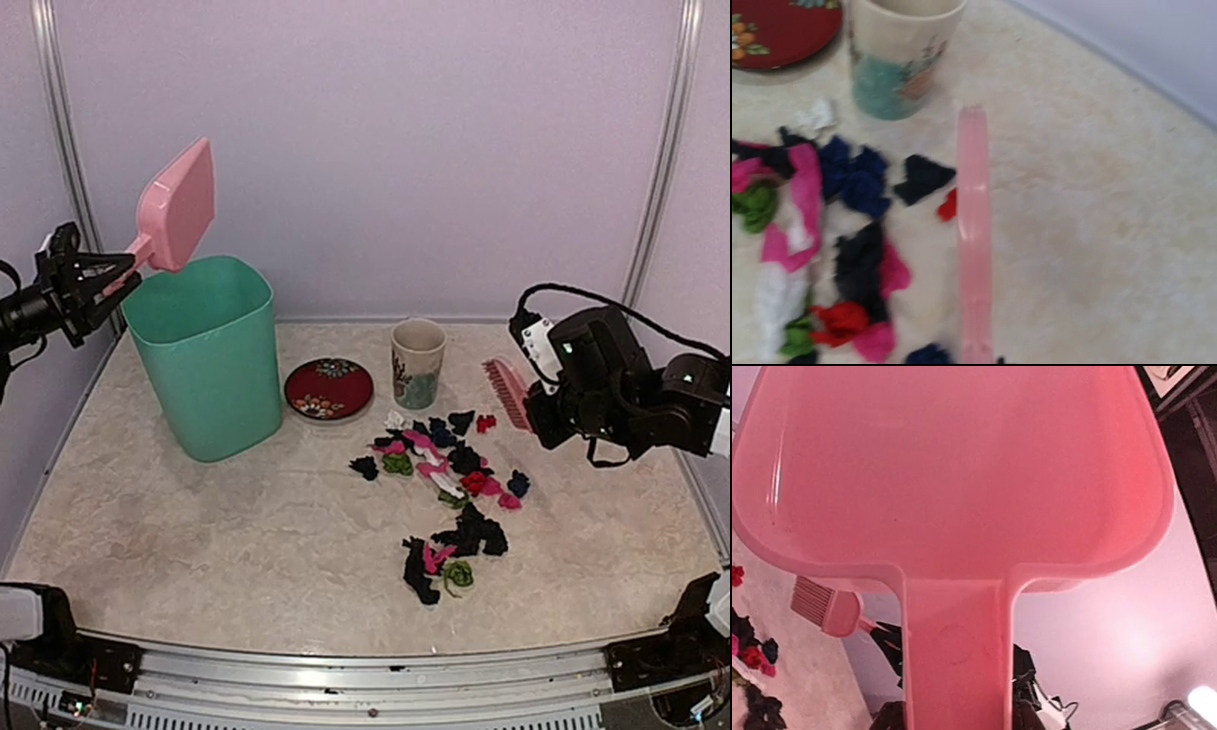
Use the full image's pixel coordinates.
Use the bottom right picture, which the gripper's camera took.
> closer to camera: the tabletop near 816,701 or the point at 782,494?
point at 782,494
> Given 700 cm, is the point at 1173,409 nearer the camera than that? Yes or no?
Yes.
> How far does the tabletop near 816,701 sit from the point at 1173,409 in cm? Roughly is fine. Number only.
323
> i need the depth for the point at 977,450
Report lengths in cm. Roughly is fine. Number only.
14
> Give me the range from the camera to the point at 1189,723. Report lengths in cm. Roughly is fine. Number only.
79
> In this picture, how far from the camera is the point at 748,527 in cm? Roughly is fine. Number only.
10
